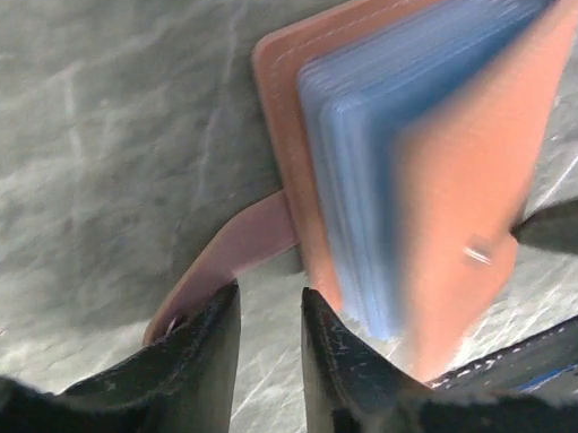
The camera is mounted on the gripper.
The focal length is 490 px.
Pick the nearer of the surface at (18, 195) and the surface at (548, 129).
the surface at (18, 195)
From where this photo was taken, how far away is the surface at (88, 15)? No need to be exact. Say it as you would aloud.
nine centimetres
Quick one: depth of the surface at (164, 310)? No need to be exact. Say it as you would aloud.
fourteen centimetres
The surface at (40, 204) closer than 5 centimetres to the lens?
nope
